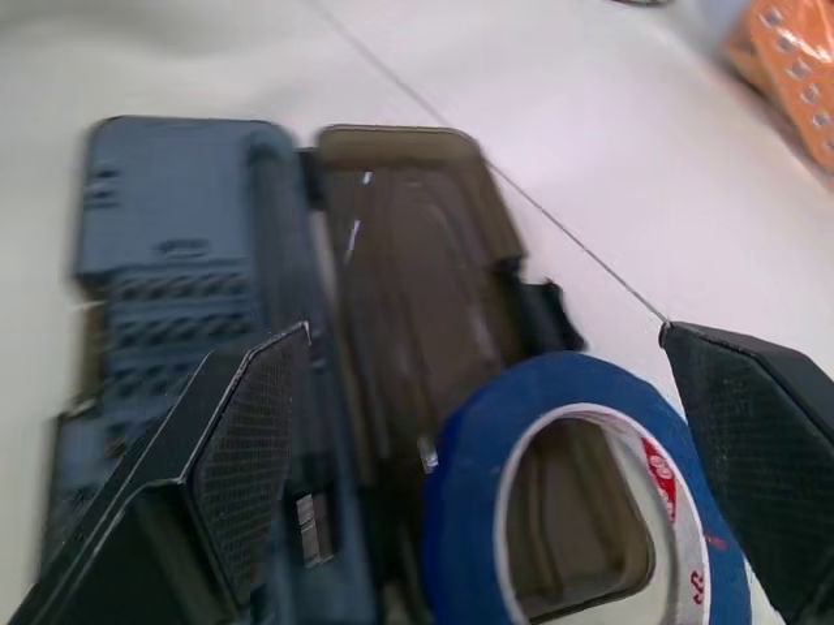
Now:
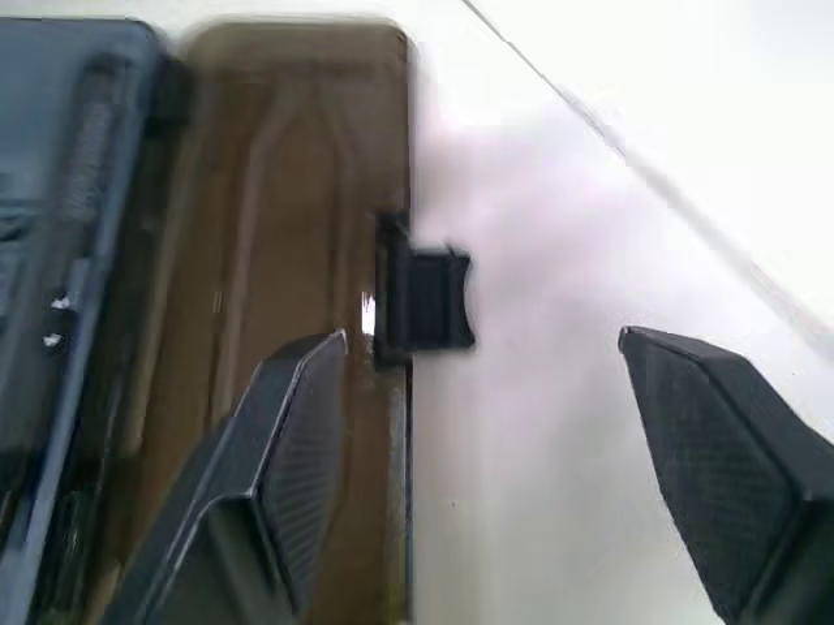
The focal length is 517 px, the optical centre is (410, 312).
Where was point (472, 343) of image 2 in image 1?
moved
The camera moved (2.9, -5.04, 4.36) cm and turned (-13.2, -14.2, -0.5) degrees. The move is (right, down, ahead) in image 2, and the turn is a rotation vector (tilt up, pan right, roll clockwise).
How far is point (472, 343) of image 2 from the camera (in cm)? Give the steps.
In image 1: it moved, so can't triangulate
Estimated depth: about 15.2 cm
